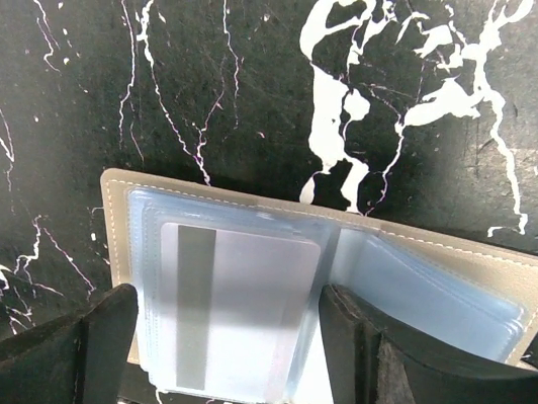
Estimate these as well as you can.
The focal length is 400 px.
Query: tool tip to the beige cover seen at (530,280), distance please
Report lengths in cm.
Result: From the end effector fingertips to the beige cover it is 10.1 centimeters.
